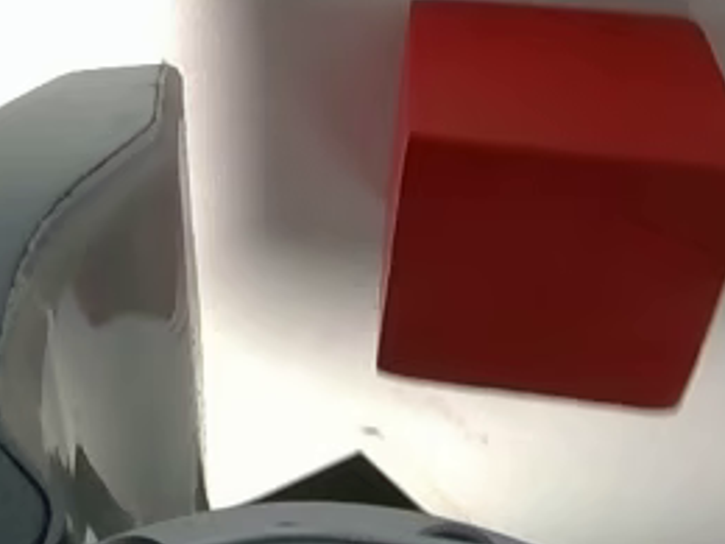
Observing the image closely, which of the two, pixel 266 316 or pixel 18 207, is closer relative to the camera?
pixel 18 207

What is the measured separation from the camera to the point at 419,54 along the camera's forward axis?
14.7 cm

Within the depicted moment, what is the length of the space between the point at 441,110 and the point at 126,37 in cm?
6.0

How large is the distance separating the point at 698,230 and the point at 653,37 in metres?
0.034

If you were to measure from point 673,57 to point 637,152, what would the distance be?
0.027 m

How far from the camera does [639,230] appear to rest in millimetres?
137

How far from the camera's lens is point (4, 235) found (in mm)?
90

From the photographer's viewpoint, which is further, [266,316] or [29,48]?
[266,316]

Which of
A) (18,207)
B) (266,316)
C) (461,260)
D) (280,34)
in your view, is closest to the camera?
(18,207)

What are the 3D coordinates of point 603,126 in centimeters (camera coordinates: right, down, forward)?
(2.8, -1.8, 13.6)

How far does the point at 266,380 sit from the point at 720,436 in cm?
8.4

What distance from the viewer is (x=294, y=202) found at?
0.188 meters

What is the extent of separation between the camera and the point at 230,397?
219 millimetres

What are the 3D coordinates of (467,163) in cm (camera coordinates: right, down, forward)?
(1.2, -1.3, 13.2)

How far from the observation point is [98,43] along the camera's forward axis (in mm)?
170

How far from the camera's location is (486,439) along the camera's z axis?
0.724 feet

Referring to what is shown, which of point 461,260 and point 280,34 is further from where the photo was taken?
point 280,34

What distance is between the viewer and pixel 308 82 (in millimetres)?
173

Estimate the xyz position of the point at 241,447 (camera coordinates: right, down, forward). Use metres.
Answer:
(-0.026, 0.036, 0.228)

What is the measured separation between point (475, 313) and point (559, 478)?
9.0cm

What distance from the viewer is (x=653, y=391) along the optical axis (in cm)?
15.3

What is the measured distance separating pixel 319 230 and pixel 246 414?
0.049m

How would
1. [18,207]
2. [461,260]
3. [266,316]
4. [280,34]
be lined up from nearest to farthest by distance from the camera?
[18,207] < [461,260] < [280,34] < [266,316]
